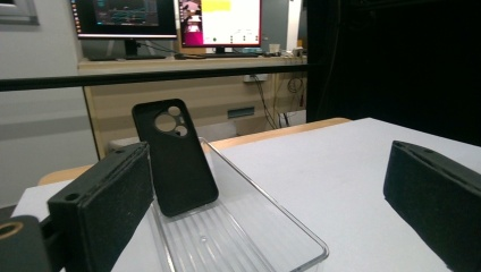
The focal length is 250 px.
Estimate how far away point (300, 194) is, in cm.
36.0
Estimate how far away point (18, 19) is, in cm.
102.1
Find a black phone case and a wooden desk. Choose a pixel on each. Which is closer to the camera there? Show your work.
Black phone case: pixel (174, 159), depth ≈ 33.8 cm
Wooden desk: pixel (193, 96), depth ≈ 153.8 cm
Compare the depths: 33.8 < 153.8
Closer to the camera: black phone case
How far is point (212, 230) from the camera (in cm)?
28.7
